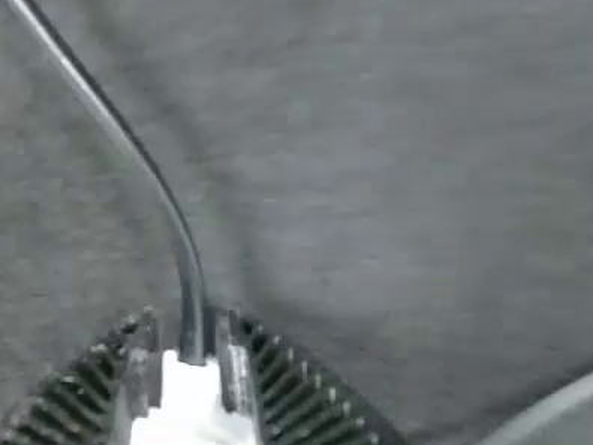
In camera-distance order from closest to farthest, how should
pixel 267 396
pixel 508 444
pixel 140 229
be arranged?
pixel 267 396
pixel 140 229
pixel 508 444

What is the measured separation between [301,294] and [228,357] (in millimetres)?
26

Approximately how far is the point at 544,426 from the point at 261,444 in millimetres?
86

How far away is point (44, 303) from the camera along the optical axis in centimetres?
13.7

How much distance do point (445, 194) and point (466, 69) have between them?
2.3cm

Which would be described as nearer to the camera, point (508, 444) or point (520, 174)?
point (520, 174)

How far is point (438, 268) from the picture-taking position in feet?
0.458

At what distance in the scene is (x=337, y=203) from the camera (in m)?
0.132

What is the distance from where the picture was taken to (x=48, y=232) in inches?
5.12

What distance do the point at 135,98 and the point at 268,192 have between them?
0.030 metres

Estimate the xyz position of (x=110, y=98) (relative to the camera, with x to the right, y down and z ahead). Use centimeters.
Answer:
(-3.3, -2.2, 11.9)

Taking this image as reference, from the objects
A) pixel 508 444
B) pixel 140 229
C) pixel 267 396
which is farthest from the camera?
pixel 508 444

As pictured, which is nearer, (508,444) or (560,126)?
(560,126)

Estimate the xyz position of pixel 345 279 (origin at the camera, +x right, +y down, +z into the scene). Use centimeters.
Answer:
(1.0, 1.2, 13.9)

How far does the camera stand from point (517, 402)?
0.511 ft

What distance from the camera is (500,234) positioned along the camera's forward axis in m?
0.137

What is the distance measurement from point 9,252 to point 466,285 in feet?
0.303

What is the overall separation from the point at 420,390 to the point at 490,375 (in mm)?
15

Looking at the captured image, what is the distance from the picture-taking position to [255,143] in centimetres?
12.5

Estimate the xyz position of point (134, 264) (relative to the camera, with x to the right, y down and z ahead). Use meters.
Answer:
(-0.033, 0.008, 0.135)

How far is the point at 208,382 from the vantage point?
0.409ft

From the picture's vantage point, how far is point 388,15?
0.117 meters
